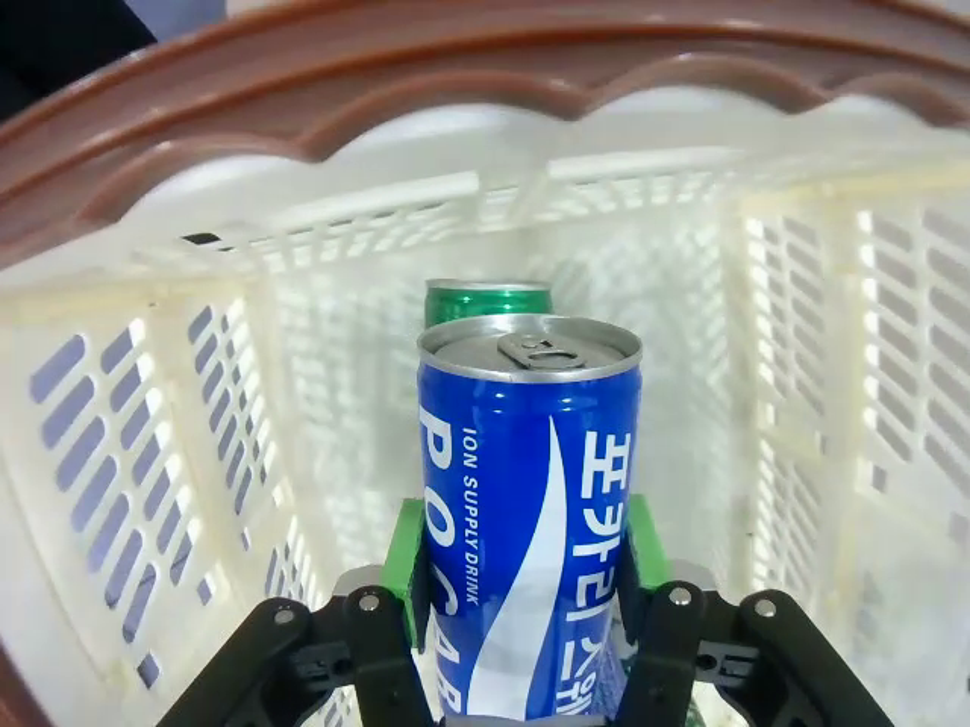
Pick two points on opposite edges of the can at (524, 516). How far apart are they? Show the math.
True span ~ 4.5 cm
Endpoints: (426, 516), (625, 516)
Span in pixels = 625 - 426 = 199 px
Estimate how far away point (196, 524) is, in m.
0.163
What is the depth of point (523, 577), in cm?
11.3
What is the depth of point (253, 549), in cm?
20.3
